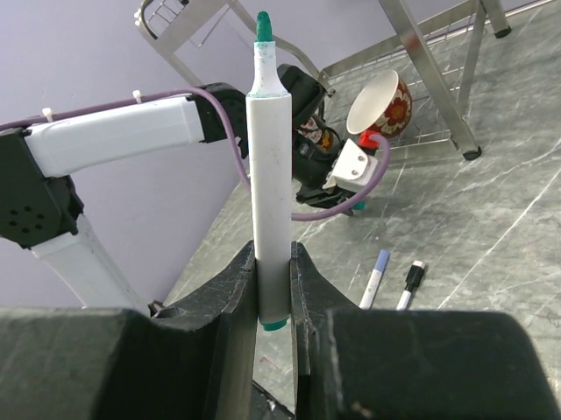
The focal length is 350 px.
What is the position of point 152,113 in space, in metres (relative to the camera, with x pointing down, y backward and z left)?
(-0.105, -0.379, 0.149)

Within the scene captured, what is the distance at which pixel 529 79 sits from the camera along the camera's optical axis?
47.9cm

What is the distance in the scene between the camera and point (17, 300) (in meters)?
0.680

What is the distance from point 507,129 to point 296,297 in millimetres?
486

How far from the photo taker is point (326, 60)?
2.890ft

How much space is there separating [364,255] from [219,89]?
0.294m

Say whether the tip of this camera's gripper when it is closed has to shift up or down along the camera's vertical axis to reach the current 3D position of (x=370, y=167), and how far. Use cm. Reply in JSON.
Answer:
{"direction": "up", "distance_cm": 6.6}

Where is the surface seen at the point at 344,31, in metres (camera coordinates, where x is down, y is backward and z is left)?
(-0.402, -0.779, -0.129)

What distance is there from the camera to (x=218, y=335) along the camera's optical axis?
6.1cm

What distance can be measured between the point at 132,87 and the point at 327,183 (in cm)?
59.4

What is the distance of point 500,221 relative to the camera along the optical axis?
1.274 feet

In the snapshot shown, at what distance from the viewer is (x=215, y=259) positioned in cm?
77.8

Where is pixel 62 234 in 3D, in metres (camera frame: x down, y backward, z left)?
(0.030, -0.403, 0.265)

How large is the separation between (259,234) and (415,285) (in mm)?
345

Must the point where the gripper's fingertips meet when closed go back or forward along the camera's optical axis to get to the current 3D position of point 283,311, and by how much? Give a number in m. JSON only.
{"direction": "back", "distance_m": 0.022}

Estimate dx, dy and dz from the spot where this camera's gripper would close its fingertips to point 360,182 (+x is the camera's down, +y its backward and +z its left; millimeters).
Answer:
(-48, -251, -91)

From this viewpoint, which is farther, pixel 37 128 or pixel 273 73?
pixel 37 128

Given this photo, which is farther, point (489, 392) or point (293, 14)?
point (293, 14)

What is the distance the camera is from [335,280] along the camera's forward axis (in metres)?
0.504

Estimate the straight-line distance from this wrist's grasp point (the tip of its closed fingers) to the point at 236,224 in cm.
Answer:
66.9

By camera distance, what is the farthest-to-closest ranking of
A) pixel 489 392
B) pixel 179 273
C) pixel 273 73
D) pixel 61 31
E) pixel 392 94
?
pixel 179 273, pixel 61 31, pixel 392 94, pixel 273 73, pixel 489 392

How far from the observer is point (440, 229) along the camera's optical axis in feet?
1.428

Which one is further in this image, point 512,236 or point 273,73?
point 512,236

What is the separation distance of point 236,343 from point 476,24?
61.5cm

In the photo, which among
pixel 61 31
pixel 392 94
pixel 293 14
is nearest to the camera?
pixel 392 94

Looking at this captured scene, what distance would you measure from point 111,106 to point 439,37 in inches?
23.96

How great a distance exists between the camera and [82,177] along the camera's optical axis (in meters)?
0.741
